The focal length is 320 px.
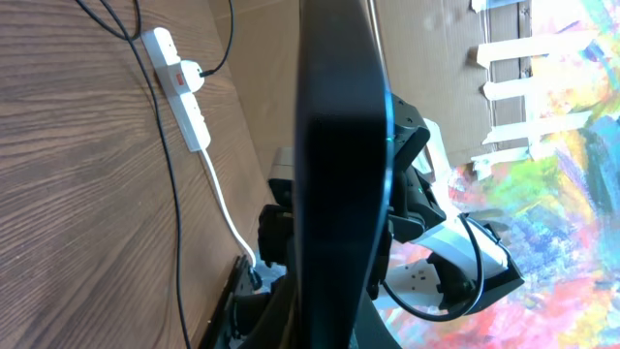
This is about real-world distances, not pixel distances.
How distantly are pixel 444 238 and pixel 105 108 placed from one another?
42.7 centimetres

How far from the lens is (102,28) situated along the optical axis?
0.398m

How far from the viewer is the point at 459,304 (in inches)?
17.56

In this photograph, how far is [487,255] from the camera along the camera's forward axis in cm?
40.8

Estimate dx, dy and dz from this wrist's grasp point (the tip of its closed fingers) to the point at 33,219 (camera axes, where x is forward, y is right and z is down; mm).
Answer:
(162, -229, 3)

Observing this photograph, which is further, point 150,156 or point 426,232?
point 150,156

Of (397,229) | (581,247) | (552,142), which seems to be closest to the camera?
(397,229)

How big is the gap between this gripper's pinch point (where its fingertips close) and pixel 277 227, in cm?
15.5

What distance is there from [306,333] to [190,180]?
0.514 metres

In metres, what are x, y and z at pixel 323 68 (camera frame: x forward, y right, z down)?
(0.048, 0.002, -0.016)

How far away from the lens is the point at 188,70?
50.0cm

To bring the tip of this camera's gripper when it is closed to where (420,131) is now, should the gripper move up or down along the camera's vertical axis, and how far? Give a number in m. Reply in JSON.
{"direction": "up", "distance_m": 0.071}

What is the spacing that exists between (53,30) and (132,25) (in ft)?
0.539

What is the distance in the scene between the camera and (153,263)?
392mm

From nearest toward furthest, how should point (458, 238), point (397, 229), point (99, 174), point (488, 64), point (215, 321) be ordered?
point (397, 229), point (99, 174), point (458, 238), point (215, 321), point (488, 64)

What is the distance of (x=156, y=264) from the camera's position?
398 mm

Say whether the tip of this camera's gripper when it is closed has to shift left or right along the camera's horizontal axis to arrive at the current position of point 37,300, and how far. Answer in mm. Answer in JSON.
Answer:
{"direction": "left", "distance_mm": 215}

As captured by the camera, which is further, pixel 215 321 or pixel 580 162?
pixel 580 162

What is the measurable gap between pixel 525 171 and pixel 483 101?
290 mm

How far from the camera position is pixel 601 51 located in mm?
902

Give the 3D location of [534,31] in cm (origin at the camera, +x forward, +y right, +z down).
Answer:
(88.0, 63.2, -40.5)

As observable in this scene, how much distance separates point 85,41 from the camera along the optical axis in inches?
14.32

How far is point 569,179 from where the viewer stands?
1037 mm

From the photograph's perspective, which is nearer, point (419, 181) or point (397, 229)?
point (397, 229)

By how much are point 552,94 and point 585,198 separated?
1.316ft

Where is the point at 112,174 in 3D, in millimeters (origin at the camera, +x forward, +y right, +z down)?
(359, -228, -1)

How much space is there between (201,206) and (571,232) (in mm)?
1256
